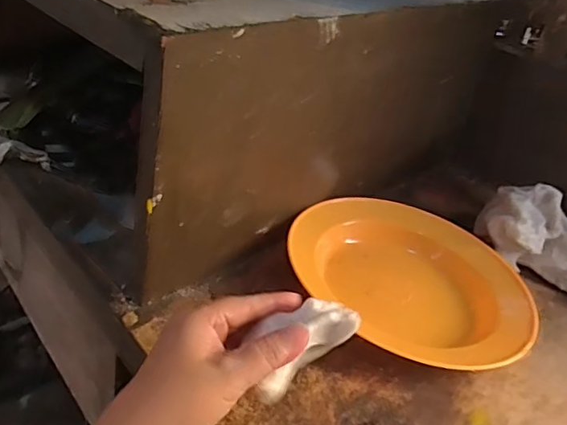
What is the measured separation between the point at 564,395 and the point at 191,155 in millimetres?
365

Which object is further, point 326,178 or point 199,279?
point 326,178

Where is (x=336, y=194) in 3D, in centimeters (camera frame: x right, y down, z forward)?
(5.5, -2.3, 57.9)

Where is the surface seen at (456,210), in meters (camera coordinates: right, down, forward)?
(0.214, -0.006, 0.685)

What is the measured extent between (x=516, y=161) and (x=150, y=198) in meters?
0.536

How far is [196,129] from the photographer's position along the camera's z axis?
35.7 centimetres

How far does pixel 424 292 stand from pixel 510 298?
72mm

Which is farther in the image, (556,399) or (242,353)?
(556,399)

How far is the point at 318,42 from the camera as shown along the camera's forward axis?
408 mm

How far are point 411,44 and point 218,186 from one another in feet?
0.866

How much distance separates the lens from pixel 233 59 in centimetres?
34.7

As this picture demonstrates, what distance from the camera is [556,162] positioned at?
0.682 meters

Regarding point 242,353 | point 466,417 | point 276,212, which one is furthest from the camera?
point 276,212

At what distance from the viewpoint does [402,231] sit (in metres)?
0.539

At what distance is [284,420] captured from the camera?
0.376 metres

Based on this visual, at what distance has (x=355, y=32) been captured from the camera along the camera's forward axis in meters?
0.438

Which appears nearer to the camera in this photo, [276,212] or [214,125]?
[214,125]

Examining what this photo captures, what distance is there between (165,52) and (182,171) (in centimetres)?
10.0

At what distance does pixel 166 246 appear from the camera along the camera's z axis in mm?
410

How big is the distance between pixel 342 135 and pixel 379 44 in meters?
0.096

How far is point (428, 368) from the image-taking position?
451 mm

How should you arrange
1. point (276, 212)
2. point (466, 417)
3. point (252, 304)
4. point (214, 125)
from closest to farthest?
1. point (252, 304)
2. point (214, 125)
3. point (466, 417)
4. point (276, 212)

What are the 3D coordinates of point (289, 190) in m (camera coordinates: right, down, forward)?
(0.002, -0.023, 0.500)
